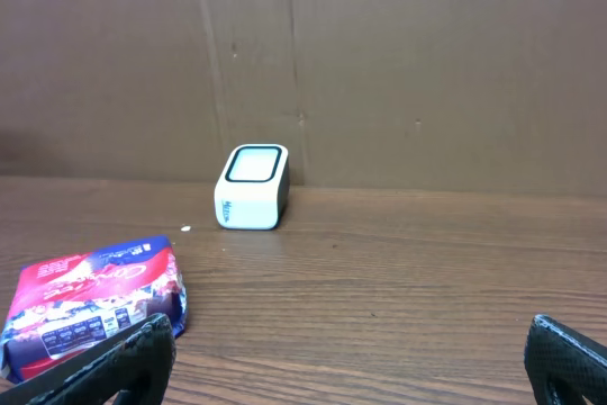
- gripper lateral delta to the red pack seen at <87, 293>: 22 centimeters to the left
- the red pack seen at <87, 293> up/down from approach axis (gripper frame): 13 centimeters down
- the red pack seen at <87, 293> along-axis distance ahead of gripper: 17 centimeters
